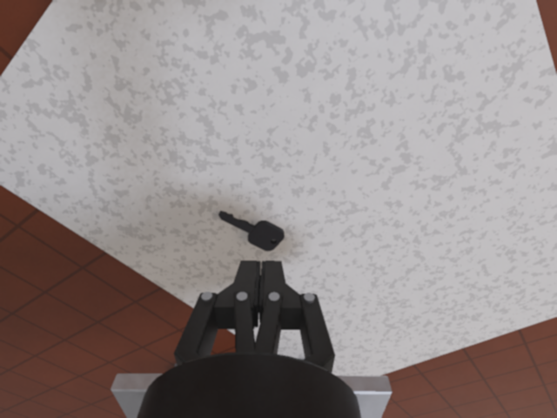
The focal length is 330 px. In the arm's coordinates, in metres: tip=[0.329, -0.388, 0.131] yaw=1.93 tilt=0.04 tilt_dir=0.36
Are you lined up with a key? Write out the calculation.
Key: at (257, 232)
Spot straight below the gripper: (264, 229)
Gap right in the picture ≈ -0.004 m
Gap up in the picture ≈ -0.002 m
Picture right, in the arm's axes = (cos(yaw), sin(yaw)) = (cos(1.93), sin(1.93)) = (-0.352, 0.936)
Picture up, in the arm's axes = (-sin(yaw), cos(yaw)) = (-0.936, -0.352)
Move = gap right × picture right + gap up × picture up = -0.004 × (-0.352, 0.936) + (-0.002) × (-0.936, -0.352) = (0.003, -0.003) m
New position = tip + move = (0.329, -0.388) + (0.003, -0.003) = (0.332, -0.391) m
Distance to move = √(0.003² + (-0.003)²) = 0.004 m
Lined up (within 0.02 m)? 0.004 < 0.02, so yes
